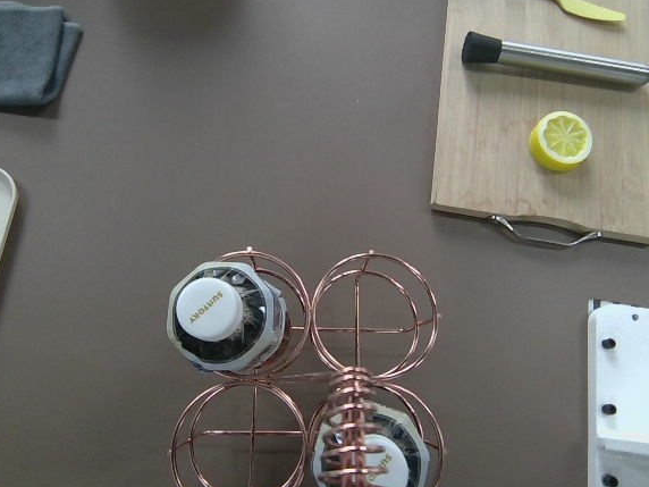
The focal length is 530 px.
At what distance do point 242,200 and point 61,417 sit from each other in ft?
0.850

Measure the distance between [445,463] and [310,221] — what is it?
0.259 meters

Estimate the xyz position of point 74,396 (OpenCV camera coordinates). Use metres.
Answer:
(-0.225, 0.138, 0.469)

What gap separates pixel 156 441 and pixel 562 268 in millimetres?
425

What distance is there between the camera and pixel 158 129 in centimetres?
55.1

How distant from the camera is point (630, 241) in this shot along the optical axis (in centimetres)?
55.5

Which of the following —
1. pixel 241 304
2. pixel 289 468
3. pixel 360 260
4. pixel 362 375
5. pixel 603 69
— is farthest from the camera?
pixel 603 69

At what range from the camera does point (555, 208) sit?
21.43 inches

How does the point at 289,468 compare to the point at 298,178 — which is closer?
the point at 289,468

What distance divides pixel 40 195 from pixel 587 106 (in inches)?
23.20

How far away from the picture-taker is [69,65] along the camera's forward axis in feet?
1.851

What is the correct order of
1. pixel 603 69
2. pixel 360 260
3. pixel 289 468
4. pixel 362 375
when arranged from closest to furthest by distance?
pixel 362 375 < pixel 289 468 < pixel 360 260 < pixel 603 69

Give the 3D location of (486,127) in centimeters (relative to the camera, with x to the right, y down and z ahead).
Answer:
(17.3, -12.4, 56.8)

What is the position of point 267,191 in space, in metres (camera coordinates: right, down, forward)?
(-0.059, -0.054, 0.541)

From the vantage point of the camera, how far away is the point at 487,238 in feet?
1.783

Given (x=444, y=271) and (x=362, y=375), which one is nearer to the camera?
(x=362, y=375)

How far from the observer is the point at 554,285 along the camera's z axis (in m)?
0.535

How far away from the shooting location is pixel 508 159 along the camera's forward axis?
558 mm

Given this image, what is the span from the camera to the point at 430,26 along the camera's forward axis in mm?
616

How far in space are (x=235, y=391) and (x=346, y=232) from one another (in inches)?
7.38

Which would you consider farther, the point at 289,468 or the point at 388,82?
the point at 388,82

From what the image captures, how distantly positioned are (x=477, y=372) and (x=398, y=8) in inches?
16.46

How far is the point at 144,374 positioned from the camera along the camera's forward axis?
0.480m
